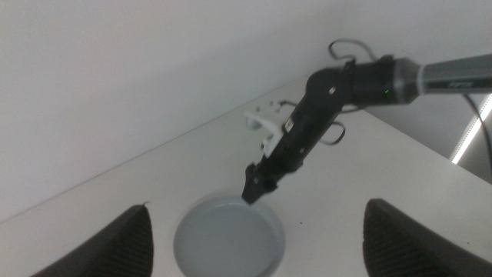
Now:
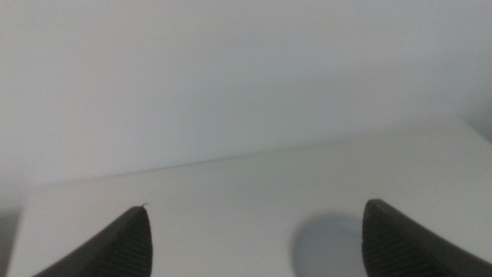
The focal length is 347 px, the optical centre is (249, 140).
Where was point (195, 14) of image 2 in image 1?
out of view
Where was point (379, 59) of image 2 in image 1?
[213, 44]
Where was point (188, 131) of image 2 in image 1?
[37, 171]
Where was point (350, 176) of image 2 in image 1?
[221, 160]
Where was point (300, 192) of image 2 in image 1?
[178, 192]
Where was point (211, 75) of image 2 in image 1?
[38, 107]
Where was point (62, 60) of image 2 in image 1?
out of view
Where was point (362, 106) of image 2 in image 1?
[214, 90]
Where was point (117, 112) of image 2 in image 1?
out of view
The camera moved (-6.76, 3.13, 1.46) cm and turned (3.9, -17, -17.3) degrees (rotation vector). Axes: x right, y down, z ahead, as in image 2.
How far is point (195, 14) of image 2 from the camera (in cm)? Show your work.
In image 1: out of view, so can't triangulate
Depth ≈ 54.3 cm
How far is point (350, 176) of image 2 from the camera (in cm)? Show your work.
In image 1: (221, 160)
Lens distortion: small
With the camera's turn undone = (221, 160) rotated by (-3.9, 17, 17.3) degrees = (315, 191)
Parallax in x = 315 - 350 = -35 px
Pixels from centre = 315 - 249 = 66 px
Depth = (focal length × move right - pixels from centre × move ahead) / parallax = (347 × (-6.76) - 66 × 1.46) / (-35) = (-2345.72 - 96.36) / (-35) = -2442.08 / (-35) = 69.8 cm
